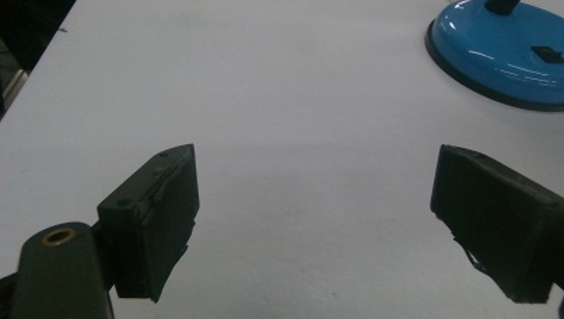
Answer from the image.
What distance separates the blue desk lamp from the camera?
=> 241 mm
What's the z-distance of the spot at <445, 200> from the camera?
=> 93 mm
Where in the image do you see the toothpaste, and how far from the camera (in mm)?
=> I can't find the toothpaste in this picture.
